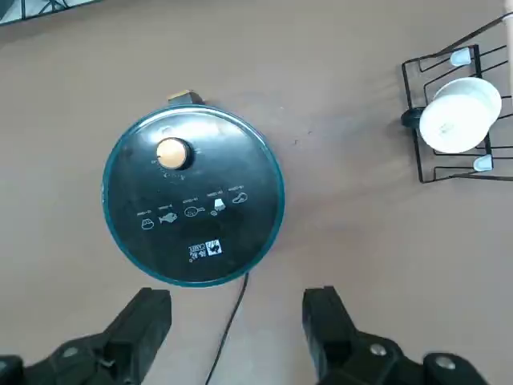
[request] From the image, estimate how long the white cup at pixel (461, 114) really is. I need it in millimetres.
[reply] 126 millimetres
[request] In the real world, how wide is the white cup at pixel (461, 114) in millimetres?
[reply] 88 millimetres
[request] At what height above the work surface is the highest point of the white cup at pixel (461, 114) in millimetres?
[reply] 151 millimetres
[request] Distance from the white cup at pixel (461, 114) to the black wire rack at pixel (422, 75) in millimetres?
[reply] 162 millimetres
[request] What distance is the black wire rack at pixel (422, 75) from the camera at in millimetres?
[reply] 563 millimetres
